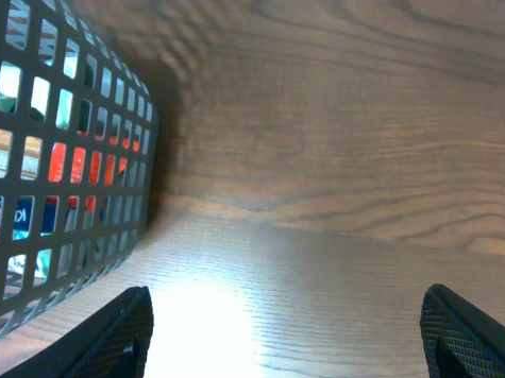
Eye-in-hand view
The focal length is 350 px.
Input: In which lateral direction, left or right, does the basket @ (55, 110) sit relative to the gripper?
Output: left
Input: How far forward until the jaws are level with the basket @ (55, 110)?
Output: 0.143 metres
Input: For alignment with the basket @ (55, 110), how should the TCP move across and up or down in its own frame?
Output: 0.148 metres to the left; 0.027 metres up
